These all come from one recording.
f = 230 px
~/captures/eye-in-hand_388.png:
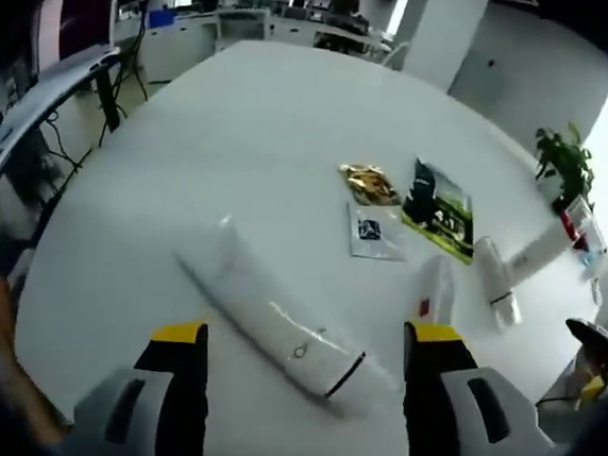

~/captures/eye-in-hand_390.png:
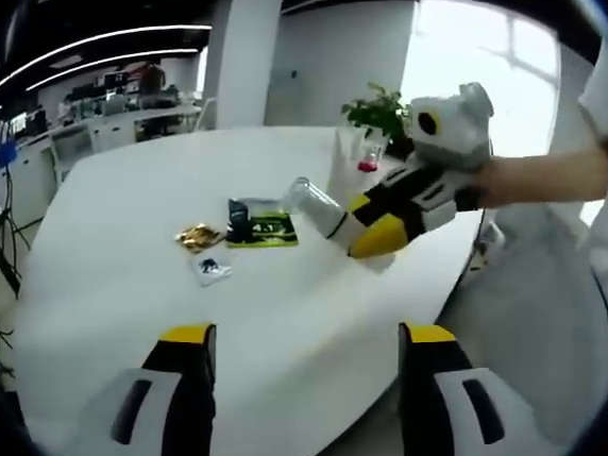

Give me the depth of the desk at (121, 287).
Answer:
22.6 centimeters
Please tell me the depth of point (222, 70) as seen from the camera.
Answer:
212.8 centimeters
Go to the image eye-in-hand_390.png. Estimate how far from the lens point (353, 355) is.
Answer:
21.6 centimeters
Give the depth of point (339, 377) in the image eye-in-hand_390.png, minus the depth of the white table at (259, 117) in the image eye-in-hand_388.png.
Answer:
-12.0 centimeters
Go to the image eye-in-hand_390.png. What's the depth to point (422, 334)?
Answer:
8.7 centimeters
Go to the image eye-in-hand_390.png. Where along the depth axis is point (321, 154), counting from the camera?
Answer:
83.7 centimeters
